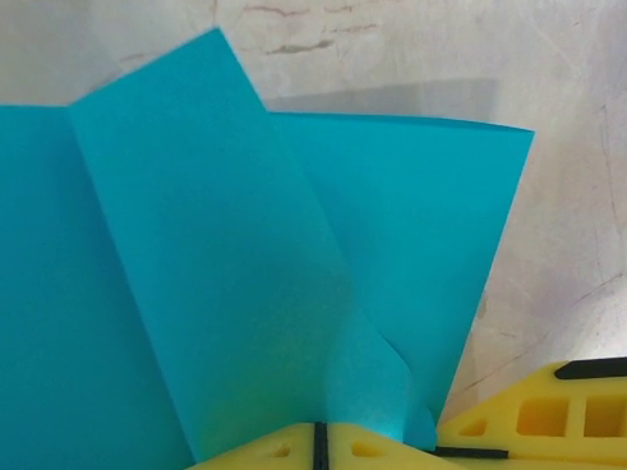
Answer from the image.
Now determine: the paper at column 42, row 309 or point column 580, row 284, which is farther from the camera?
Of the paper at column 42, row 309 and point column 580, row 284, the one farther from the camera is point column 580, row 284.
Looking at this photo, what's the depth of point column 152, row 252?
From where the picture was taken, point column 152, row 252 is about 0.062 m away.
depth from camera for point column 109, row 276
Looking through the camera, point column 109, row 276 is about 0.060 m away.
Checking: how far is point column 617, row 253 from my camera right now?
Looking through the camera, point column 617, row 253 is about 0.140 m away.
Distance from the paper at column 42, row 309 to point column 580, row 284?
Point column 580, row 284 and the paper at column 42, row 309 are 0.129 m apart.
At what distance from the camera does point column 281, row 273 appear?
Point column 281, row 273 lies at roughly 0.073 m from the camera.
